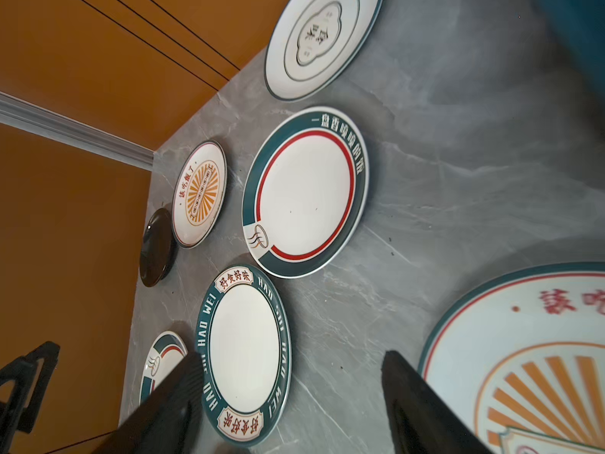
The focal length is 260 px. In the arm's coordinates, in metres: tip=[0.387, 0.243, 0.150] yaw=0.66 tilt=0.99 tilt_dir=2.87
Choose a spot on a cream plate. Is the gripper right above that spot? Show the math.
Cream plate: pixel (324, 25)
Spot straight below the gripper: (420, 330)
Offset right in the picture ≈ -0.076 m
Offset up in the picture ≈ 0.336 m
Picture right, in the arm's axes = (cos(yaw), sin(yaw)) = (cos(0.66), sin(0.66)) = (0.790, 0.613)
Picture up, in the arm's axes = (-sin(yaw), cos(yaw)) = (-0.613, 0.790)
Move = offset right * picture right + offset up * picture up = -0.076 * (0.790, 0.613) + 0.336 * (-0.613, 0.790) = (-0.266, 0.219) m
New position = tip + move = (0.387, 0.243) + (-0.266, 0.219) = (0.121, 0.462) m
Length of the move = sqrt((-0.266)^2 + 0.219^2) = 0.345 m
Lined up (within 0.02 m)? 0.345 >= 0.02, so no
